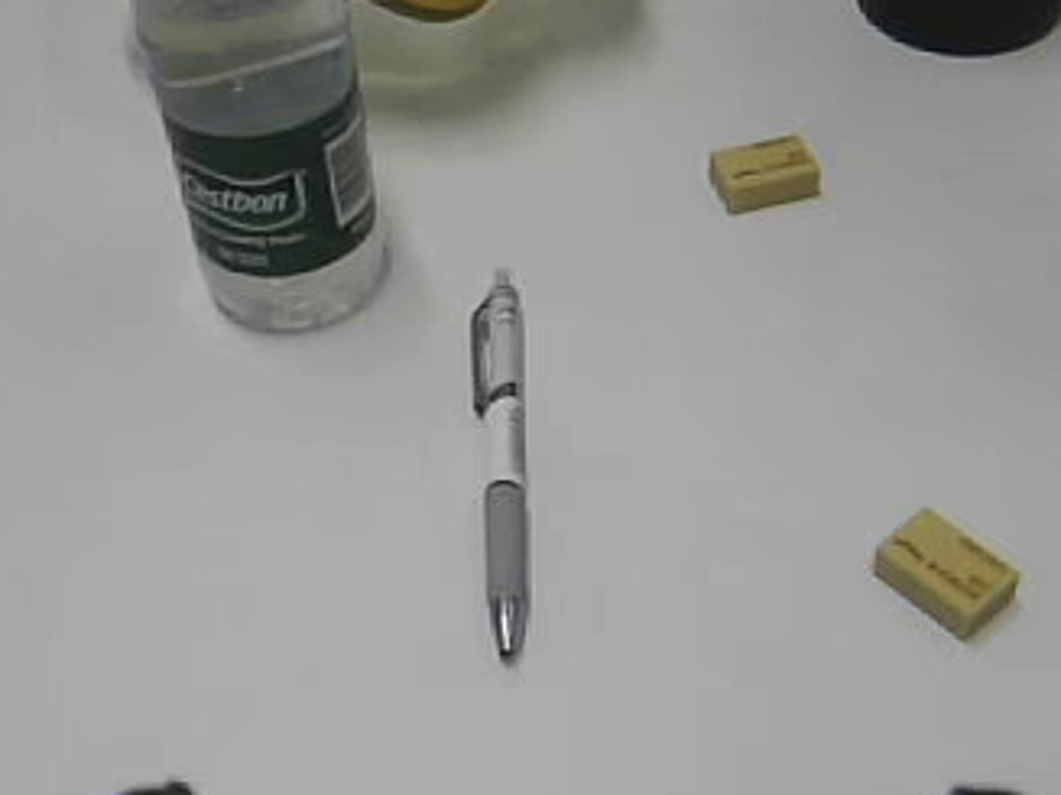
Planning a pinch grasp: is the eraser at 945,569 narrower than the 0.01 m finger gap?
No
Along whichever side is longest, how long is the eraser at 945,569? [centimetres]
Approximately 3.5 cm
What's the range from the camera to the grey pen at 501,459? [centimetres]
Approximately 45.9 cm
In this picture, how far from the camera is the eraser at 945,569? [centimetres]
Approximately 42.3 cm
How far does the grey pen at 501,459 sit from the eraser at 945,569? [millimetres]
Approximately 127 mm
